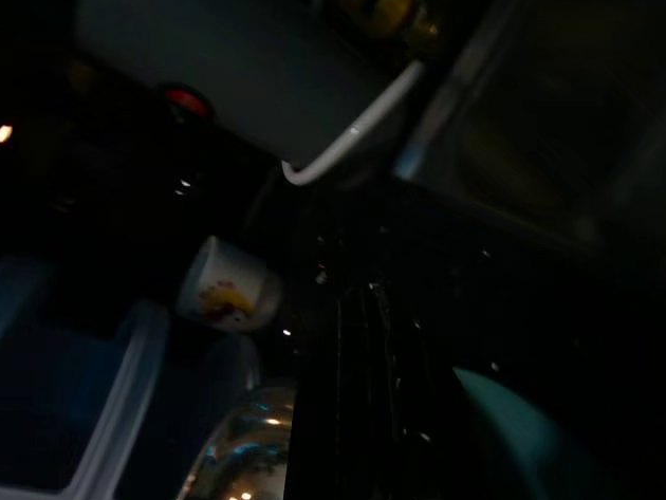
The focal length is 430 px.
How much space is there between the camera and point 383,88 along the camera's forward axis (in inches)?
13.67

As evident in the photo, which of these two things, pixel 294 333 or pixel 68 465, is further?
pixel 294 333

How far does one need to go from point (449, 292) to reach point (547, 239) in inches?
2.21

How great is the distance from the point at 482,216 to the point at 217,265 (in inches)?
9.50

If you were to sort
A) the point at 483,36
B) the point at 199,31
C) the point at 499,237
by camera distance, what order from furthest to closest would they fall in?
the point at 483,36 → the point at 199,31 → the point at 499,237

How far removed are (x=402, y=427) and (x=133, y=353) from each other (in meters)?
0.29

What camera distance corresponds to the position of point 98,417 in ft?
0.93

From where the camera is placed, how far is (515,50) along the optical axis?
0.35 m

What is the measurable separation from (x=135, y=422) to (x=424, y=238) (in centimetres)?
22.2

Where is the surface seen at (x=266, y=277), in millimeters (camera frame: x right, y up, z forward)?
(-63, -25, 414)

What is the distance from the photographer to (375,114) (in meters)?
0.31

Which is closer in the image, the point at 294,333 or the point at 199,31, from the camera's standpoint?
the point at 199,31

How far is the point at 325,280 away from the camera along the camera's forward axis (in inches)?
13.99

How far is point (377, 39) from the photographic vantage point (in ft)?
1.30

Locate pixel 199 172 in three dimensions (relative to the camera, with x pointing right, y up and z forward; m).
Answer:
(-0.137, 0.080, 0.441)

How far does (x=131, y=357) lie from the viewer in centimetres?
30.1

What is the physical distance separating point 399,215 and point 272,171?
19.0 centimetres

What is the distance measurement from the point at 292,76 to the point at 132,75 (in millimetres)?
118

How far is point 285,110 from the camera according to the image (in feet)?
1.06

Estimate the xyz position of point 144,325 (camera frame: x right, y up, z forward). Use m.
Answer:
(-0.144, -0.057, 0.330)

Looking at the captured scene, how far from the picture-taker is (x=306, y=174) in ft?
1.14

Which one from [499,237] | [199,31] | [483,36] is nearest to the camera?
[499,237]
